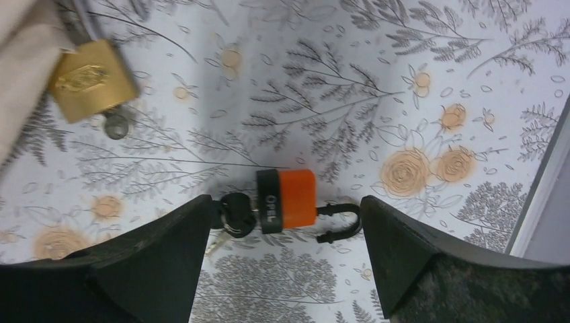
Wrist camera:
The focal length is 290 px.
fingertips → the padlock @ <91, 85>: 0.145 metres
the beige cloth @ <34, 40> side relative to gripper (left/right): left
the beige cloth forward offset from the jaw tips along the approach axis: 0.079 metres
